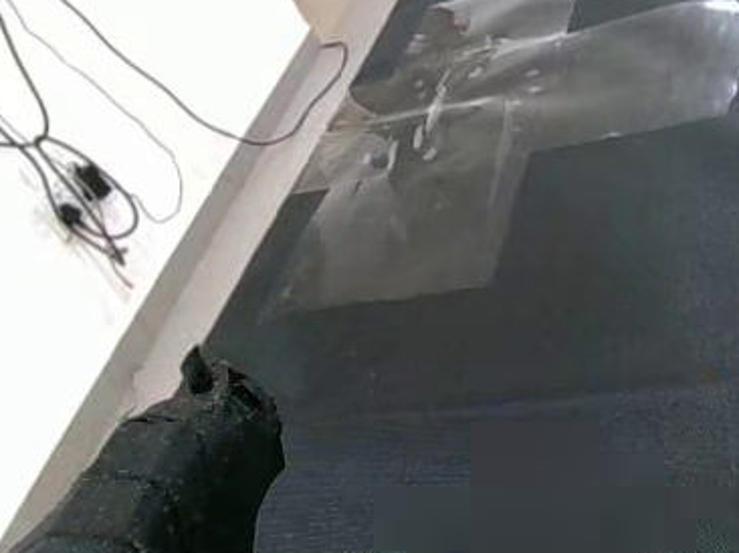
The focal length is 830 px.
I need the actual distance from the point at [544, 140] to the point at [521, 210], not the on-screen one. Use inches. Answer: 1.5 in
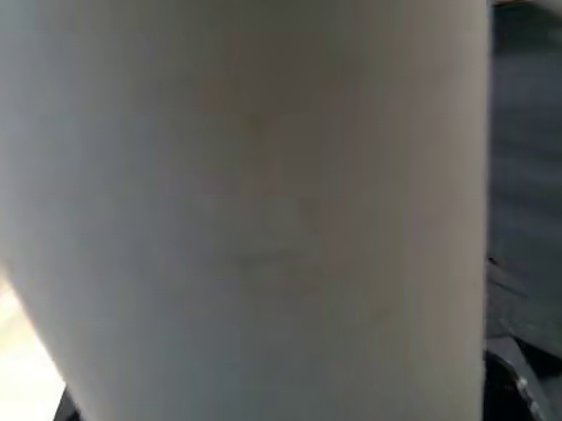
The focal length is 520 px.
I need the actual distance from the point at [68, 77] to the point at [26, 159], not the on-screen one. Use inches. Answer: 0.4 in
